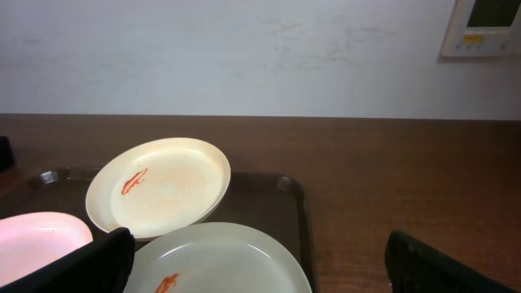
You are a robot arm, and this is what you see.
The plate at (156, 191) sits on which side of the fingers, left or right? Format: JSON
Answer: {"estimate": "left"}
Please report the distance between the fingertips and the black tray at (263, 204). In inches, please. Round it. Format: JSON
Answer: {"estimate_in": 10}
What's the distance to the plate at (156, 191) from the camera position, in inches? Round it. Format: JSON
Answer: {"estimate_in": 14}
